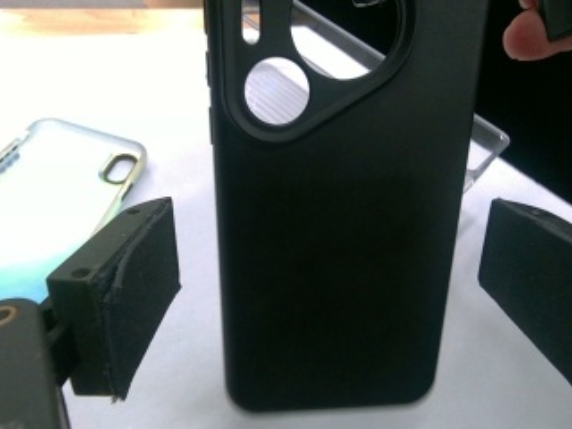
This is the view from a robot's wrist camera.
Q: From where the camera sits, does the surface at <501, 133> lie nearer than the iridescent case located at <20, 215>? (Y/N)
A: N
